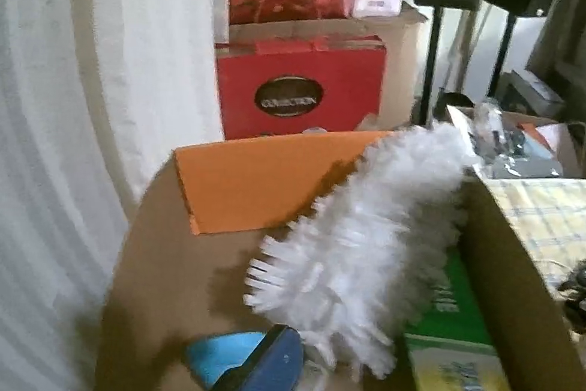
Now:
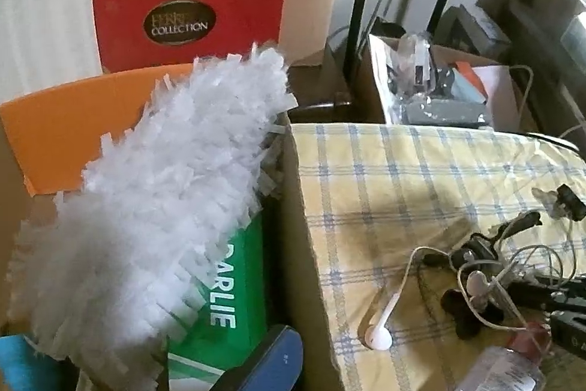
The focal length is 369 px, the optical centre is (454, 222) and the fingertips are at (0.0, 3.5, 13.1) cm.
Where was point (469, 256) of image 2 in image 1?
out of view
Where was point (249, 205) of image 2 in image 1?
[452, 234]
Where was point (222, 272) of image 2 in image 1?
[440, 279]
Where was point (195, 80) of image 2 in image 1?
[406, 142]
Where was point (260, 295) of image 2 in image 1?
[469, 291]
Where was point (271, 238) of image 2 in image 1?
[464, 256]
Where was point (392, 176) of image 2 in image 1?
[518, 216]
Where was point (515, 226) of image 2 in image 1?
out of view
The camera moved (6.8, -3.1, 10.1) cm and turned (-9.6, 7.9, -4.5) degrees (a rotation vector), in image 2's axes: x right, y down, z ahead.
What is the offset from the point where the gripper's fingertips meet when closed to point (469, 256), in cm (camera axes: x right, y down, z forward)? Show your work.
Same point in image 1: out of view, so can't triangulate
Estimated depth ≈ 27.0 cm
Right of the camera = (x - centre x) * depth / focal length = (469 - 454) * 27.0 / 369 = 1.1 cm
Down from the camera = (y - centre y) * depth / focal length = (256 - 222) * 27.0 / 369 = 2.5 cm
Offset = (right, down, depth) - fingertips = (1.1, 2.5, 27.0) - (0.0, 3.5, 13.1) = (1.1, -1.0, 13.9) cm
Between the fingers? no
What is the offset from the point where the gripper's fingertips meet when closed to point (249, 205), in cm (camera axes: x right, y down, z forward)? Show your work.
Same point in image 1: (452, 234)
Lens distortion: too large to triangulate
Estimated depth ≈ 17.1 cm
Right of the camera ≈ -10.7 cm
Down from the camera ≈ -0.9 cm
Offset = (right, down, depth) - fingertips = (-10.7, -0.9, 17.1) - (0.0, 3.5, 13.1) = (-10.7, -4.4, 4.0) cm
Between the fingers? no
